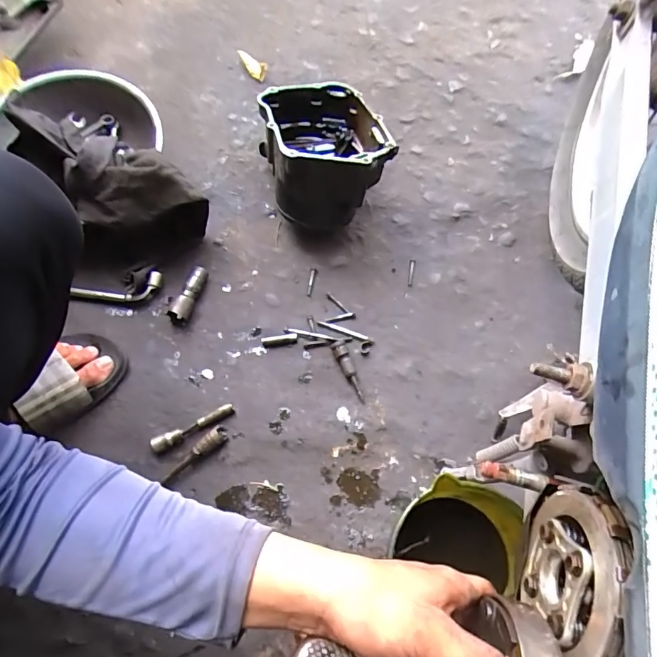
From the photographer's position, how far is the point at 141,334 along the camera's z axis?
63.4 centimetres

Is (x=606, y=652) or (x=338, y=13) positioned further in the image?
(x=338, y=13)

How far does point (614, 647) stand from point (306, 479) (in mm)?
398

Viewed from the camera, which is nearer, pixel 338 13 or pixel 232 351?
pixel 232 351

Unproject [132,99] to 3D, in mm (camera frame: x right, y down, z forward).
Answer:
(-293, -343, 654)

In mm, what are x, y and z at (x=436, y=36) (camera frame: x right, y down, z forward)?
(206, -553, 829)

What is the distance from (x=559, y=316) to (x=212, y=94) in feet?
2.202

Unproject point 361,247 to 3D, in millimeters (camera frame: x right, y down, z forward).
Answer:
(52, -129, 694)

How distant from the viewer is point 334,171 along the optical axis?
55.2 cm

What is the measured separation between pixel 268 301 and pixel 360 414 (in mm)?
213

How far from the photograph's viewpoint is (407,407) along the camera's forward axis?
0.607 meters

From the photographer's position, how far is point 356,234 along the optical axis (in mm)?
698

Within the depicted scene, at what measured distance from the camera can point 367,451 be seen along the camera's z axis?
1.918 ft

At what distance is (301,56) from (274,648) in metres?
0.883

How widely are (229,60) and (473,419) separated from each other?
0.733 meters

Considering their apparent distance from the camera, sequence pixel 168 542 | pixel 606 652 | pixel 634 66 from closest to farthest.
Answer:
pixel 606 652, pixel 168 542, pixel 634 66

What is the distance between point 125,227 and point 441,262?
1.515 feet

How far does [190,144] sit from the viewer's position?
2.446ft

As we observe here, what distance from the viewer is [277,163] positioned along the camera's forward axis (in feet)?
1.931

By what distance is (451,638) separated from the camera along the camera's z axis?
0.748 ft

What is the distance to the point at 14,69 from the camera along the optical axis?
672 mm

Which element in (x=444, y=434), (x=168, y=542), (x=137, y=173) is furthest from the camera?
(x=444, y=434)

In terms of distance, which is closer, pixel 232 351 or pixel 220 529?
pixel 220 529
